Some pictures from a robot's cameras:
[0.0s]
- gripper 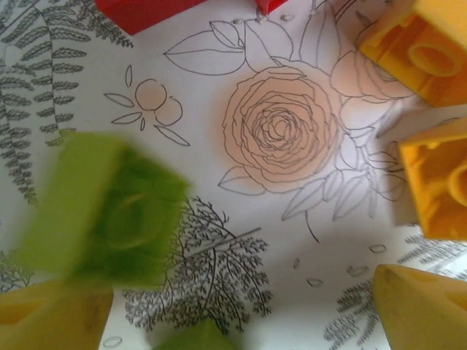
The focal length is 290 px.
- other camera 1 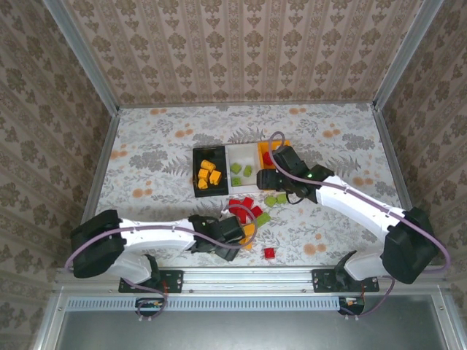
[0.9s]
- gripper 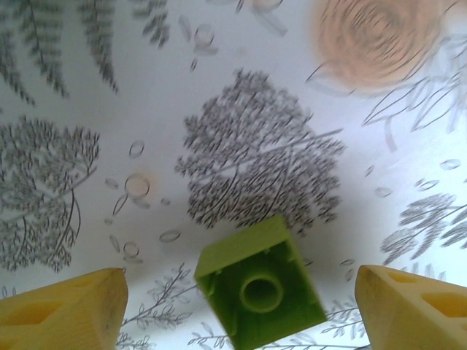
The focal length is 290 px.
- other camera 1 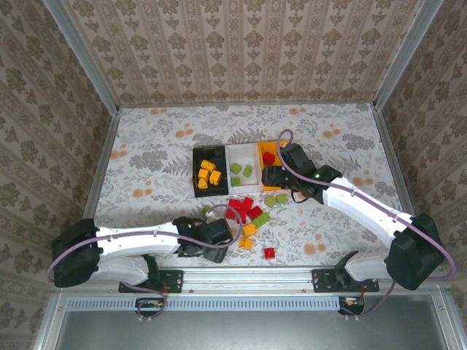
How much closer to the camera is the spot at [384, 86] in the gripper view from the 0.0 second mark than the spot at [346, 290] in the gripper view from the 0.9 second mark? 2.1 cm
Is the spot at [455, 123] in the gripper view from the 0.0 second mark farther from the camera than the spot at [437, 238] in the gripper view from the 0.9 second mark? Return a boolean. false
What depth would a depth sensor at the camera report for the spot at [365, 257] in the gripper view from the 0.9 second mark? approx. 10.8 cm
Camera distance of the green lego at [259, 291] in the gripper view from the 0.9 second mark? approx. 9.4 cm
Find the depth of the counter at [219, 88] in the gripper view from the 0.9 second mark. approx. 9.7 cm
